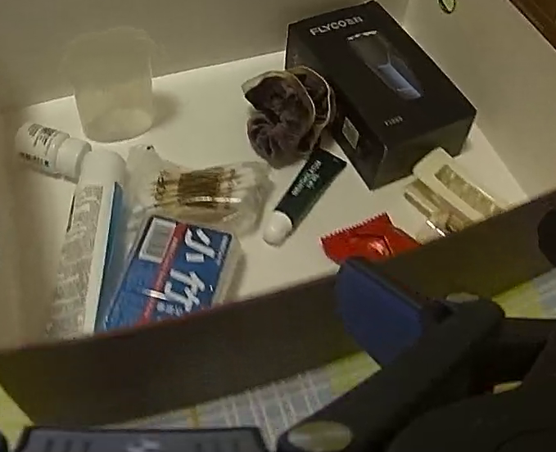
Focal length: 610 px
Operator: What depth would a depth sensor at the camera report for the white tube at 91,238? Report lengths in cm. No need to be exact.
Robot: 33 centimetres
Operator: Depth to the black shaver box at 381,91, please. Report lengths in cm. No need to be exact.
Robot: 39 centimetres
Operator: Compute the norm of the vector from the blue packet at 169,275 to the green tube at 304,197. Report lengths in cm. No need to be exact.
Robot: 11 centimetres
